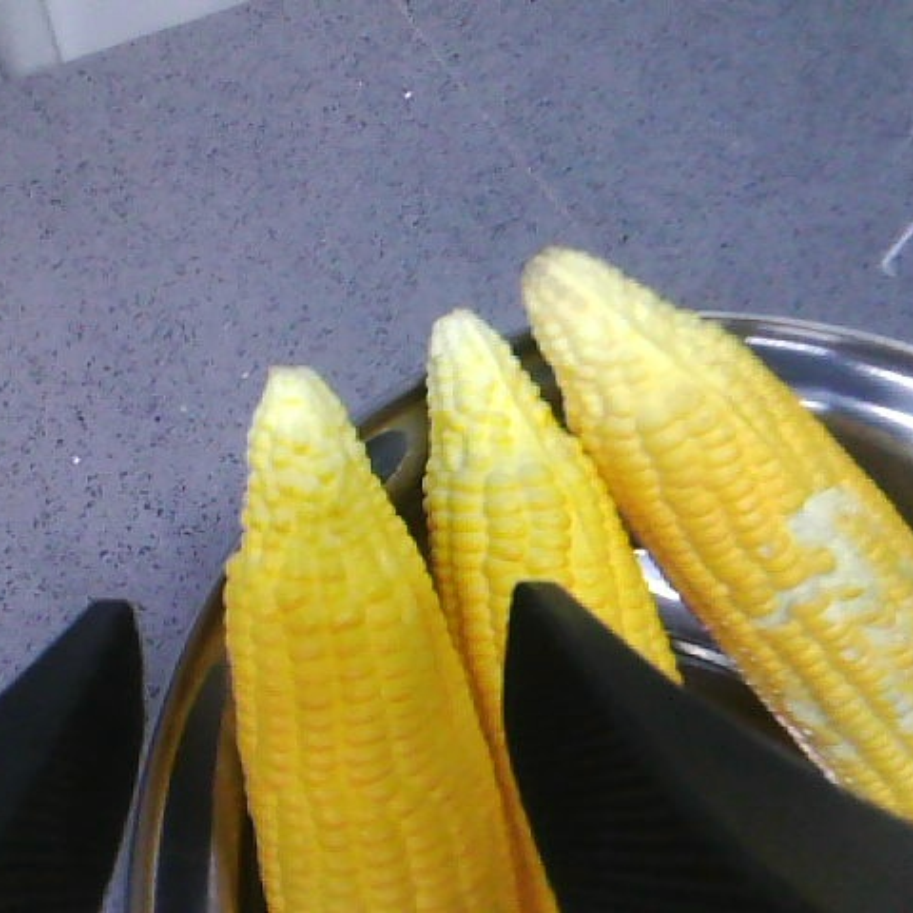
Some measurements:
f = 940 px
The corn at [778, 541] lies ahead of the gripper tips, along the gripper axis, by 7 cm.
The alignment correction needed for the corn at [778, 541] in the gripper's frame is 9 cm right and 2 cm down.
